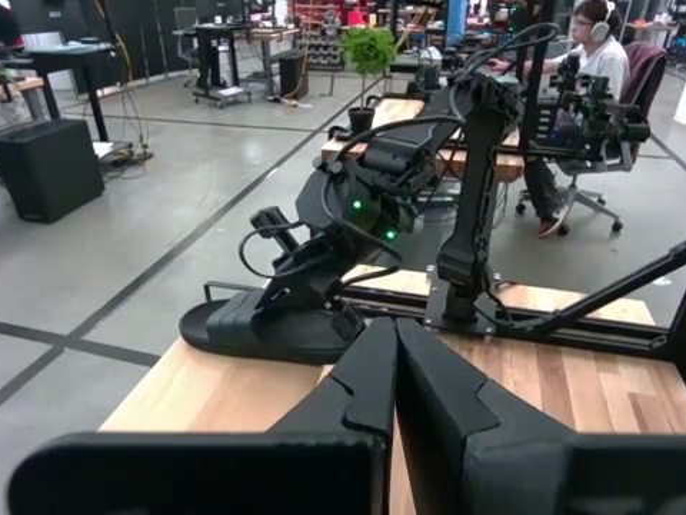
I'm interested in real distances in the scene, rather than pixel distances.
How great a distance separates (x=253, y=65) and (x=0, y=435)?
6.121 meters

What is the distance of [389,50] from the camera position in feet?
6.306

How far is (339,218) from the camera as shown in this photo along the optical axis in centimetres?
50.3

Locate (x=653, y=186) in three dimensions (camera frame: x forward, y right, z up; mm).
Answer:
(3825, 2652, 603)

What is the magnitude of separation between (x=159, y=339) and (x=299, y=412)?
2.328 m

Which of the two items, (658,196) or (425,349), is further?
(658,196)

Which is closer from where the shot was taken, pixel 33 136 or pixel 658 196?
pixel 33 136

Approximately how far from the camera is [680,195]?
366.6 cm

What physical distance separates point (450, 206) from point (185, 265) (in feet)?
5.831

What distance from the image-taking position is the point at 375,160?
511 millimetres

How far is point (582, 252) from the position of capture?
2.859m

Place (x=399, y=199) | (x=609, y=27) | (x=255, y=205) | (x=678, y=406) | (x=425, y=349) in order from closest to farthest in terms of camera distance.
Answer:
(x=425, y=349), (x=399, y=199), (x=678, y=406), (x=609, y=27), (x=255, y=205)

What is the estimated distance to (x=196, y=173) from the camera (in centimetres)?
412.0

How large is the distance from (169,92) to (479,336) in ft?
21.660

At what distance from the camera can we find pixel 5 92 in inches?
129.62

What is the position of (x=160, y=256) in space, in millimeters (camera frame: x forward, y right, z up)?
(2881, -1119, 4)

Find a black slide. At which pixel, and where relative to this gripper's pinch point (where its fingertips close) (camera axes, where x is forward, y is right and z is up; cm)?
(256,332), offset (47.6, -12.2, -7.4)

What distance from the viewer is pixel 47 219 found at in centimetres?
325.5
